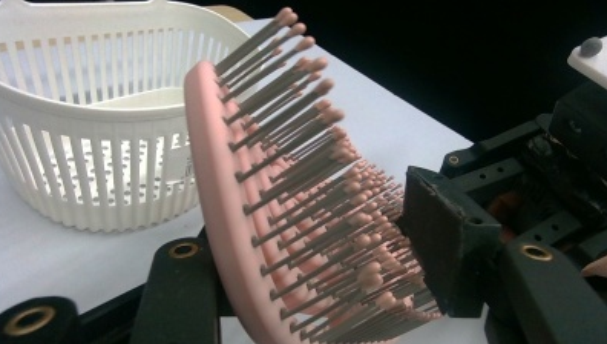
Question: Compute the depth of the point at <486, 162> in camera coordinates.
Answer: 17.7 centimetres

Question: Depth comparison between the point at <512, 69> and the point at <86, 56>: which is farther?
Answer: The point at <512, 69>

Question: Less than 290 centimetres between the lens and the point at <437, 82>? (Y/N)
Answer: Y

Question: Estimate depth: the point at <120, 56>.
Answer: 23.9 centimetres

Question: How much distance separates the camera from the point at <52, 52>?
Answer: 20.4 centimetres

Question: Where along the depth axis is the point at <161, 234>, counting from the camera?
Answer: 22.2 centimetres

